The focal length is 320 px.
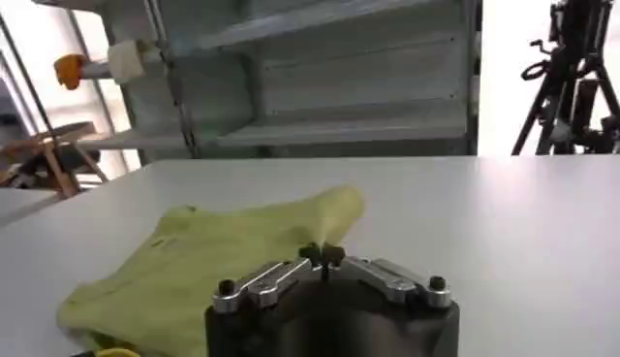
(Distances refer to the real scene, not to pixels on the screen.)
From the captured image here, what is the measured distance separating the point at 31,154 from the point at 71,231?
2386 millimetres

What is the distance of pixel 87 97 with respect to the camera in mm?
2435

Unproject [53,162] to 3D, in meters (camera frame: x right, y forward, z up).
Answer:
(-1.735, 2.117, 0.149)

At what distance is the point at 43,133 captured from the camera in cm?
235.4

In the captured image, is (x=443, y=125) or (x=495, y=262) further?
(x=443, y=125)

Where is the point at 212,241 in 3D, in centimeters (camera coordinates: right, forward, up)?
(-11.0, 35.0, -6.1)

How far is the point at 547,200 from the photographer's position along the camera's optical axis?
0.346 m

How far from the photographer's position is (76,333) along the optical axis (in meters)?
0.272

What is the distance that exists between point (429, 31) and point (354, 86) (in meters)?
0.341

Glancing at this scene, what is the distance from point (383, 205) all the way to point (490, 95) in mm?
1020

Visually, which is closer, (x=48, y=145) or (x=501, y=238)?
(x=501, y=238)

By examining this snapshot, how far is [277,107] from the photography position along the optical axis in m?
1.509

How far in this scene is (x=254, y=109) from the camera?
150.5 cm

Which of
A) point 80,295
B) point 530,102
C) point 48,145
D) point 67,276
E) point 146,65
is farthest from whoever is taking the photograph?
point 48,145

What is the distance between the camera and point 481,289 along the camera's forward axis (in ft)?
0.803

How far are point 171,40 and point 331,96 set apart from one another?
645 mm

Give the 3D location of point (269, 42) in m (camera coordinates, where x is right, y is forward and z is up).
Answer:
(-0.194, 1.405, 0.625)

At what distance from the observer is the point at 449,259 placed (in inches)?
11.14

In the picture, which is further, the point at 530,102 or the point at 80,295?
the point at 530,102

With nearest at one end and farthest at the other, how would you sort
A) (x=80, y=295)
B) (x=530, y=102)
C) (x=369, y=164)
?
1. (x=80, y=295)
2. (x=369, y=164)
3. (x=530, y=102)

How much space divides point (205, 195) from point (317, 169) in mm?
192

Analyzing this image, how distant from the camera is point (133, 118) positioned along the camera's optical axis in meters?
1.941

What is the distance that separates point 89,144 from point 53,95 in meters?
1.406
